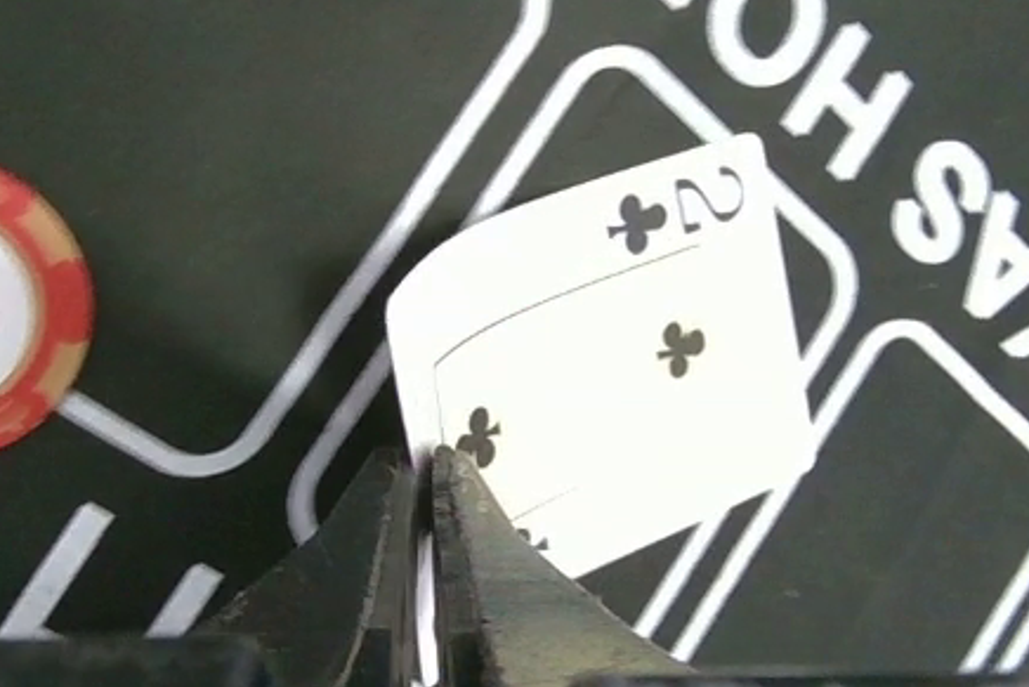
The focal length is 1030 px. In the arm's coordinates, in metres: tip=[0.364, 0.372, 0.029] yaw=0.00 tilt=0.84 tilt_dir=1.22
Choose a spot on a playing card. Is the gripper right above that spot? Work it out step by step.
Playing card: pixel (591, 322)
Going straight down, the gripper lands at: (418, 528)
Offset right in the image ≈ 0.031 m
Offset up in the image ≈ 0.030 m
Image right, in the arm's axes = (cos(yaw), sin(yaw)) = (cos(0.00), sin(0.00)) = (1.000, 0.000)
Image up, in the arm's axes = (-sin(yaw), cos(yaw)) = (0.000, 1.000)
Move = offset right · image right + offset up · image up = 0.031 · (1.000, 0.000) + 0.030 · (0.000, 1.000) = (0.031, 0.030) m
New position = tip + move = (0.364, 0.372) + (0.031, 0.030) = (0.395, 0.402) m
Distance to move = √(0.031² + 0.030²) = 0.043 m
Lined up (within 0.02 m)? 0.043 ≥ 0.02, so no
